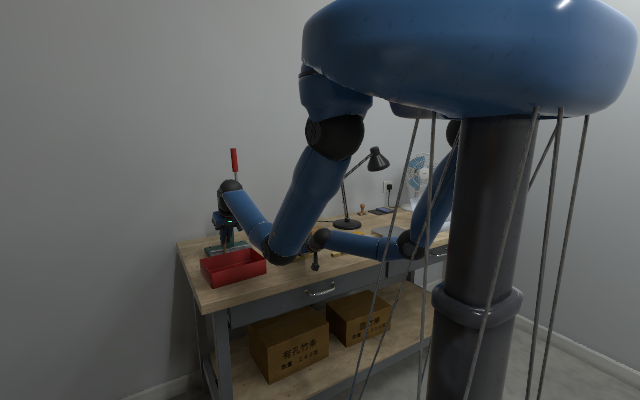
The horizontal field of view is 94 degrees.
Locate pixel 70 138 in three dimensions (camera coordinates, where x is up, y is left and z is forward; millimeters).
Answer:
(247, 1001, 1208)

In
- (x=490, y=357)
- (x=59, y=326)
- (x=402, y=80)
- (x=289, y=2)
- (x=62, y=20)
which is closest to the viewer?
(x=402, y=80)

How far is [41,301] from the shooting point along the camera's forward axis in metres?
1.259

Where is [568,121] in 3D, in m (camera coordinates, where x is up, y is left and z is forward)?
(0.473, -1.497, 1.813)

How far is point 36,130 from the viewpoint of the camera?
3.778 ft

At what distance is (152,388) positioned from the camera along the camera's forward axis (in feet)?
5.110

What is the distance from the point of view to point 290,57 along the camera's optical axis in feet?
5.295

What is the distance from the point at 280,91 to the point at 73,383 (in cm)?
170.9

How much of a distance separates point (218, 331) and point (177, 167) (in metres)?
0.788

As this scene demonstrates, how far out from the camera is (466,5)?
1.043ft

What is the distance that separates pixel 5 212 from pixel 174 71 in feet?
2.804

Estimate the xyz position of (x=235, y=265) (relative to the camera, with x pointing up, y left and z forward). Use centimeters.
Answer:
(-26.6, 34.3, 122.2)

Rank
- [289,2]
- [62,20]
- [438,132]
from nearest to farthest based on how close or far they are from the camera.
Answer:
[62,20], [289,2], [438,132]

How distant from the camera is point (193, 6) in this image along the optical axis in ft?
4.396

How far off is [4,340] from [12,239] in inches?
16.75

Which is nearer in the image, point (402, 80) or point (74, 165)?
point (402, 80)

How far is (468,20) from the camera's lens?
1.054ft

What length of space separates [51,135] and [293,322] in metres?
1.315

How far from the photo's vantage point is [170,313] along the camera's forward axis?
154.2 centimetres

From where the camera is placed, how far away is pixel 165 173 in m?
1.408

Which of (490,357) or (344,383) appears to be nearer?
(490,357)

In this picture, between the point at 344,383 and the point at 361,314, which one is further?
the point at 361,314

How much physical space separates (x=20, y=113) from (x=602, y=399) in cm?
301.0
